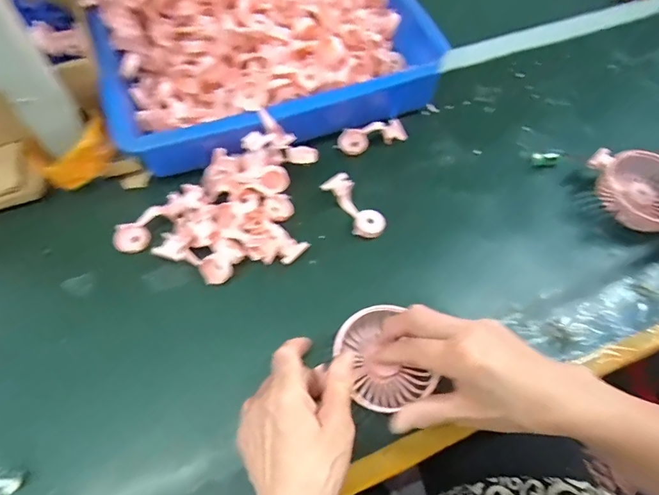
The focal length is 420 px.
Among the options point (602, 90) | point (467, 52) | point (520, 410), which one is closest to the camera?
point (520, 410)

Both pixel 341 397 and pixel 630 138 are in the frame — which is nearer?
pixel 341 397

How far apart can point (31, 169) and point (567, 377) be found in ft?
1.77

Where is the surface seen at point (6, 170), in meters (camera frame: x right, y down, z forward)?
(-0.337, -0.080, 0.440)

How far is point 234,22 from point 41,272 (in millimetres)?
359

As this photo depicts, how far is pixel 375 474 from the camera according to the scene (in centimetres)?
34.7

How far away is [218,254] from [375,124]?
23.0 centimetres

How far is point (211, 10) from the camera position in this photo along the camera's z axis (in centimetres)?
46.9

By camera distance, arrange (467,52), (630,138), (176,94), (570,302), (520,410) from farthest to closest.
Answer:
1. (467,52)
2. (630,138)
3. (176,94)
4. (570,302)
5. (520,410)

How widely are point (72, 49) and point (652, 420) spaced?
2.196 ft

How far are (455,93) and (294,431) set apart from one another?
437mm

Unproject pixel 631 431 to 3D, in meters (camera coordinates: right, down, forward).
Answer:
(0.216, 0.132, 0.303)

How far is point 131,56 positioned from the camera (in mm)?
457

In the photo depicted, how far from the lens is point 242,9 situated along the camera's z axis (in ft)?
1.46

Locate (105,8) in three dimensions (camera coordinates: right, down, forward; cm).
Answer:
(-25.9, -27.7, 48.9)

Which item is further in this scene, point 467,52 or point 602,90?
point 467,52

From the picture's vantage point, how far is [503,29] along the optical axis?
83.6 centimetres

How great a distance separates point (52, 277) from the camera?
1.645 feet

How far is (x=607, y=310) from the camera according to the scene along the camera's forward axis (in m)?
0.42

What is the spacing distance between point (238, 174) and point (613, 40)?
49.0 cm

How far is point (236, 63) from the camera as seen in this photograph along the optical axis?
1.546 ft

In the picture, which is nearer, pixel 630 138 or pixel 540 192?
pixel 540 192

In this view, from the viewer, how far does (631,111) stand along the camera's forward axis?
623mm
